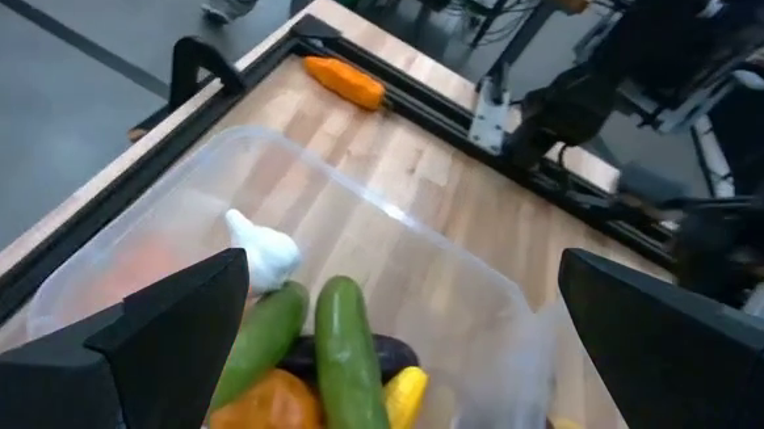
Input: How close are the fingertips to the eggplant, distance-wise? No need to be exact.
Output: 271mm
